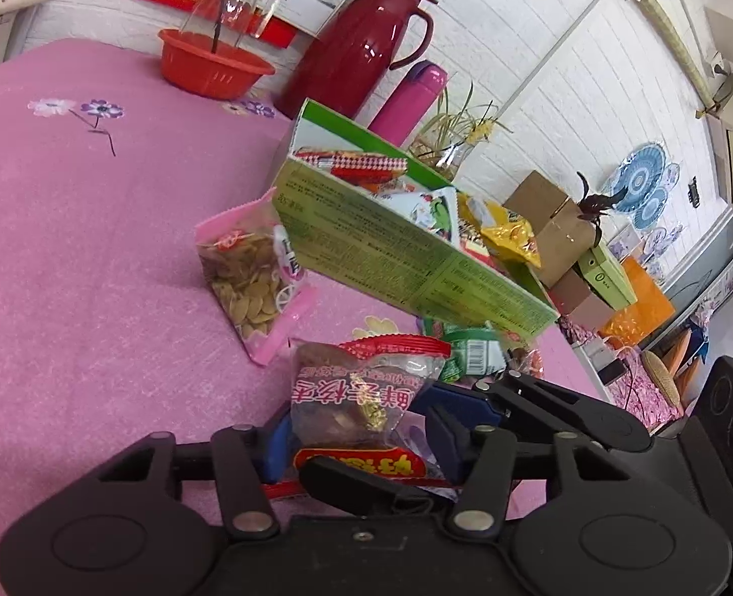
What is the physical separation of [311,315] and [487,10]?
725 millimetres

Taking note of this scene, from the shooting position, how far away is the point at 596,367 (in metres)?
0.764

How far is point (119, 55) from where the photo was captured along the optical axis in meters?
0.385

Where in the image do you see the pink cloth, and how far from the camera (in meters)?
(77,229), 0.162 meters

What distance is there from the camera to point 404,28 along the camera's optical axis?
1.598 feet

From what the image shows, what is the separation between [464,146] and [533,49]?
323 mm

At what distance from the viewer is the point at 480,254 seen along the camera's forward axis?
1.091 feet

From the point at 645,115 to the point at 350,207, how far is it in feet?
3.850

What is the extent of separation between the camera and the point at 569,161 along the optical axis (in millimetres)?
898

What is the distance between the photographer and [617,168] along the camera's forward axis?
3.138ft

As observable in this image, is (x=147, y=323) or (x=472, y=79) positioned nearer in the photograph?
(x=147, y=323)

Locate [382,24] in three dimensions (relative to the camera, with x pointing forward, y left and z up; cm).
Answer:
(46.4, -2.6, 42.2)

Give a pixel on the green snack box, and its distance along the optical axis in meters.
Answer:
[404,260], 0.264 meters

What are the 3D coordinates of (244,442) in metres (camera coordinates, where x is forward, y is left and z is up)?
(0.092, 0.033, -0.038)

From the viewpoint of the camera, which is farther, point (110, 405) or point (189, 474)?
point (110, 405)

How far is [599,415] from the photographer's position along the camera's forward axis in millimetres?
152

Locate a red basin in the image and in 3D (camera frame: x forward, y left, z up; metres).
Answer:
[214, 68], at (0.372, 0.185, 0.286)

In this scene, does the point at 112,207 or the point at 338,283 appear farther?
the point at 338,283

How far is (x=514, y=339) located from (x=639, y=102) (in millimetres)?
1036

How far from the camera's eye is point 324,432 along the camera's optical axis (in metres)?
0.126
